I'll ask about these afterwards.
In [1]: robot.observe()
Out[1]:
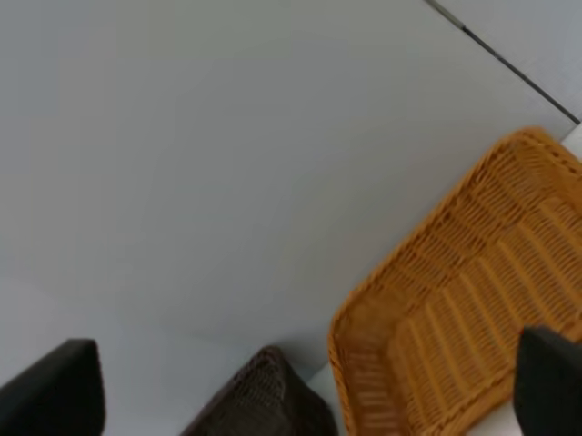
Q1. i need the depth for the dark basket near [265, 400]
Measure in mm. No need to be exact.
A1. 623

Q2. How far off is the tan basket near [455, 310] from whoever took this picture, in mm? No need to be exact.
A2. 548

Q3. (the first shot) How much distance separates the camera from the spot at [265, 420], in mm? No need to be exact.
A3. 618

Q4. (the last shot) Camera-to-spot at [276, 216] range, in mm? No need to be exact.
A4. 527

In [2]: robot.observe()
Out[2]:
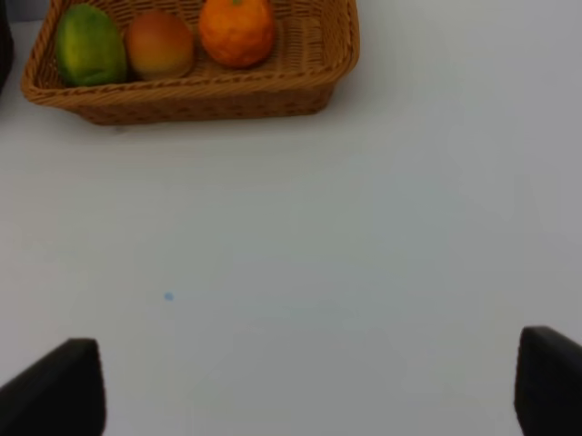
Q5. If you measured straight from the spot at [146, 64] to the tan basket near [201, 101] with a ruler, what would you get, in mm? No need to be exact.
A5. 73

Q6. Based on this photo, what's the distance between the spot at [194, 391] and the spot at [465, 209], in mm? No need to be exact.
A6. 251

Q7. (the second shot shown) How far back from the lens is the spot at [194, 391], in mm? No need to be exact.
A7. 377

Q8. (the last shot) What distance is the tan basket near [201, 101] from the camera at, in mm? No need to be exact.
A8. 485

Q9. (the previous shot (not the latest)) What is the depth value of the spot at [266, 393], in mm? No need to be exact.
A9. 620

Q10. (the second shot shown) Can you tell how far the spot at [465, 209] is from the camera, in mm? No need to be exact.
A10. 443

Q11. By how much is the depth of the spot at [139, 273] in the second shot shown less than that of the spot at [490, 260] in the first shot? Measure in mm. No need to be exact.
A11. 112

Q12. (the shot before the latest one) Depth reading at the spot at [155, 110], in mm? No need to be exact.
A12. 435

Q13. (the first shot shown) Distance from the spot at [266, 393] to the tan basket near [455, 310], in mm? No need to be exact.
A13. 230

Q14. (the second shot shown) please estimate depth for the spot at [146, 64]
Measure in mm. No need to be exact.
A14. 513

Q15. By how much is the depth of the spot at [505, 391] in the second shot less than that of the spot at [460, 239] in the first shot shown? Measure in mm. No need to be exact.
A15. 196

